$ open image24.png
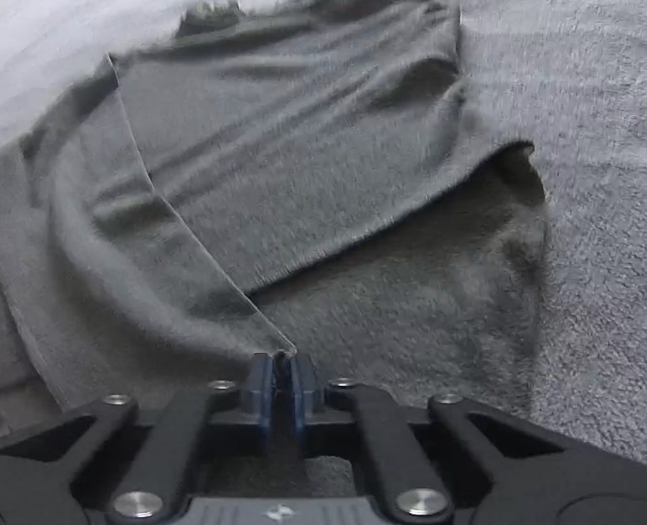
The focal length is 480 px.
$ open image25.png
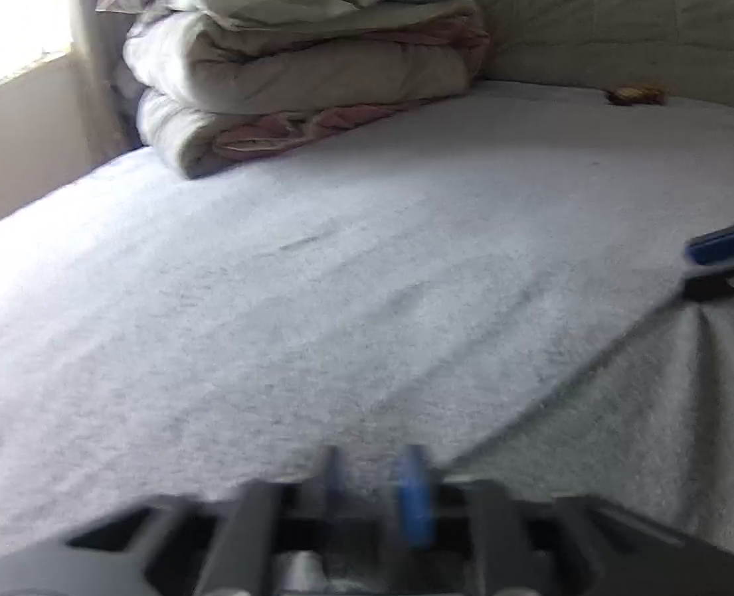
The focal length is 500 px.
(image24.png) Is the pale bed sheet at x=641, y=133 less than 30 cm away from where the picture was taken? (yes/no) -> yes
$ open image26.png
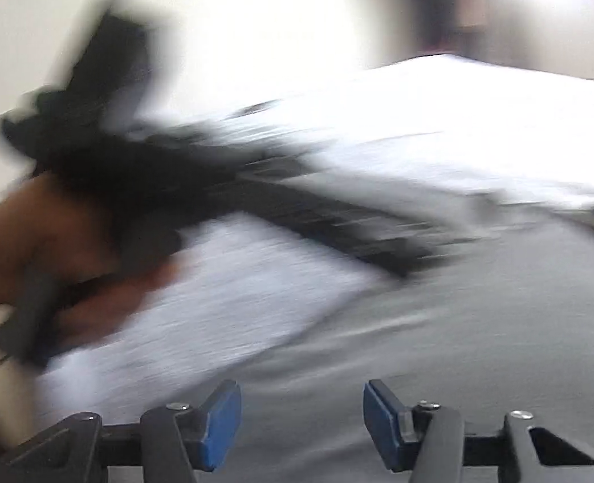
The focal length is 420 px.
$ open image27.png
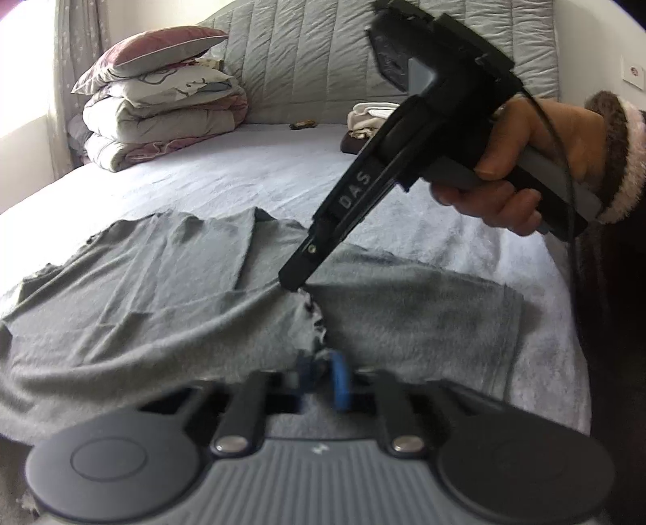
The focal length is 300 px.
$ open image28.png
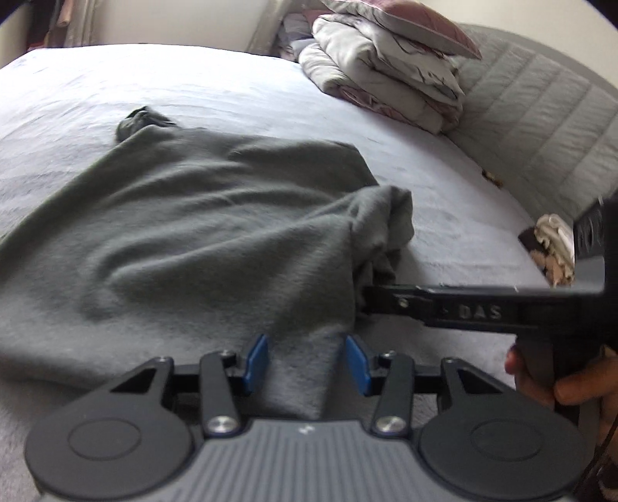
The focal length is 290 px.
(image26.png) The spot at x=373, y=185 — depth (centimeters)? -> Roughly 49.0 cm from the viewpoint.
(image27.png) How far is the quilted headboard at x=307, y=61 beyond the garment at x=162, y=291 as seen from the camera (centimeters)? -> Approximately 59.6 cm.
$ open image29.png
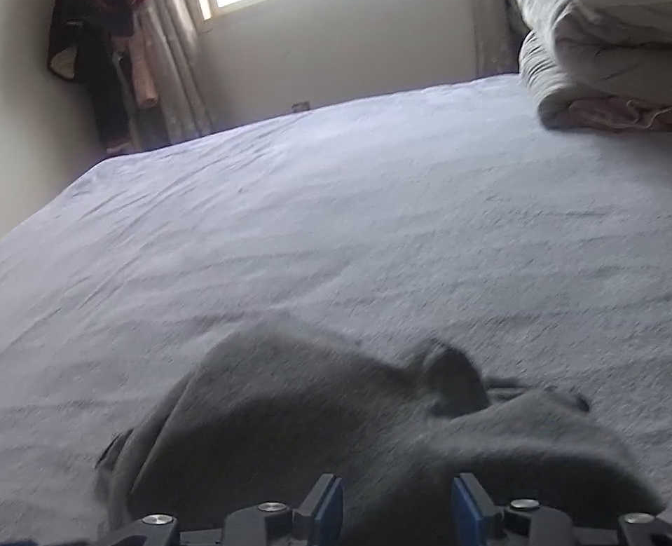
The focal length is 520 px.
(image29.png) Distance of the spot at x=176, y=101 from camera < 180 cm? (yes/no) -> no
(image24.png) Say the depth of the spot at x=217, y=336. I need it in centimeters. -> Maybe 18.3 cm.
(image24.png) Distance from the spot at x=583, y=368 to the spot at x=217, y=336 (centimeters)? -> About 13.9 cm.
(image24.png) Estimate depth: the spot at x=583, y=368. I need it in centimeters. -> Somewhere near 15.0 cm.
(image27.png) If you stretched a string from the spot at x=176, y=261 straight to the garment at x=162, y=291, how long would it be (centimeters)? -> It comes to 4.7 cm.
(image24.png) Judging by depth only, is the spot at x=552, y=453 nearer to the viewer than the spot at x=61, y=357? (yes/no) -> yes
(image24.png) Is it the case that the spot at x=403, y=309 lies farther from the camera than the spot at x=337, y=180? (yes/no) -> no
